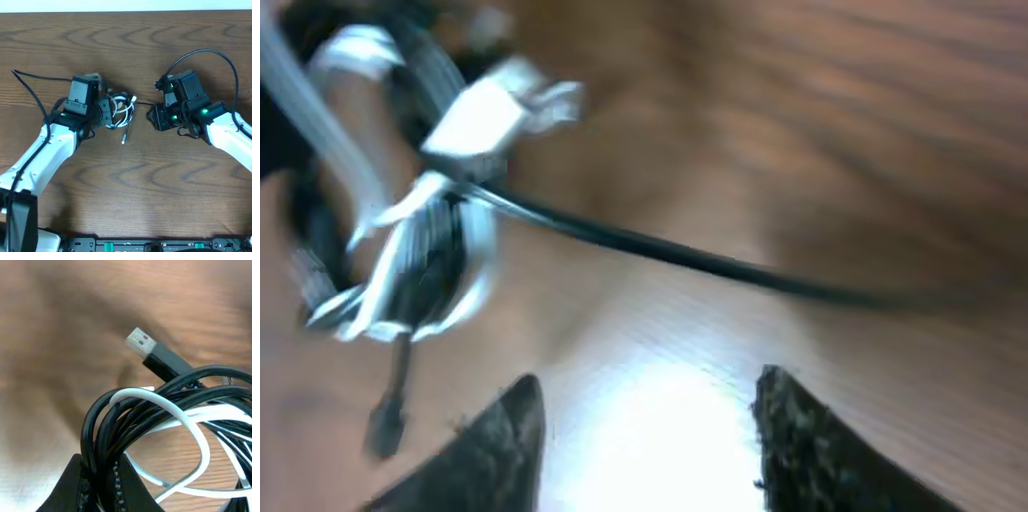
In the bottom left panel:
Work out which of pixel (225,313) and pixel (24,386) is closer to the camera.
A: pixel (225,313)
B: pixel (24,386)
B: pixel (24,386)
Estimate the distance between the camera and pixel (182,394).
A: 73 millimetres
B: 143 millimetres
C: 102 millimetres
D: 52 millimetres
C: 102 millimetres
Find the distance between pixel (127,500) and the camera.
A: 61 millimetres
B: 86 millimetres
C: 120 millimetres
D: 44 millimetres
A: 61 millimetres
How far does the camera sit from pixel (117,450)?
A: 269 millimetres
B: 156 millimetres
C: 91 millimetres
C: 91 millimetres
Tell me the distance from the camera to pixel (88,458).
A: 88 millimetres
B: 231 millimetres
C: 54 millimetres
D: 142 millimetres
A: 88 millimetres
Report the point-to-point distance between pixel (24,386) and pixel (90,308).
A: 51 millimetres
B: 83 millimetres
B: 83 millimetres
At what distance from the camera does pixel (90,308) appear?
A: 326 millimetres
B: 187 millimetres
B: 187 millimetres
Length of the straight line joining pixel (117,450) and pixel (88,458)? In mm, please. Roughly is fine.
12 millimetres.
